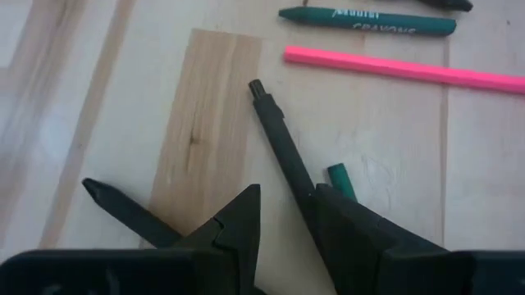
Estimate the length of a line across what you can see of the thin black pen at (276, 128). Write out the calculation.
Real span ~ 6.6 cm
Opposite edges: (255, 79), (311, 208)
Apparent span = sqrt((311 - 255)**2 + (208 - 79)**2) = 141 px
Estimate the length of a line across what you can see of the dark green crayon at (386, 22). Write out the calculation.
Real span ~ 8.9 cm
Opposite edges: (279, 13), (455, 28)
Apparent span = sqrt((455 - 279)**2 + (28 - 13)**2) = 177 px
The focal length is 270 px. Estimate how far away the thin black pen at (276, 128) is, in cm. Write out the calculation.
Distance from the camera = focal length * real span / apparent span = 270 * 6.6 / 141 = 12.6 cm
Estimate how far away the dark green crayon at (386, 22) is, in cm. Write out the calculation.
Distance from the camera = focal length * real span / apparent span = 270 * 8.9 / 177 = 13.6 cm
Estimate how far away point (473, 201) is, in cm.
12.1
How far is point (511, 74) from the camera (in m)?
0.133
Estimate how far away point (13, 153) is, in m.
0.125
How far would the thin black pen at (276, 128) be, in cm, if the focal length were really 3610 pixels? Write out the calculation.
Distance from the camera = focal length * real span / apparent span = 3610 * 6.6 / 141 = 169.0 cm
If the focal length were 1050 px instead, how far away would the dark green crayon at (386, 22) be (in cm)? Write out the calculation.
Distance from the camera = focal length * real span / apparent span = 1050 * 8.9 / 177 = 52.8 cm
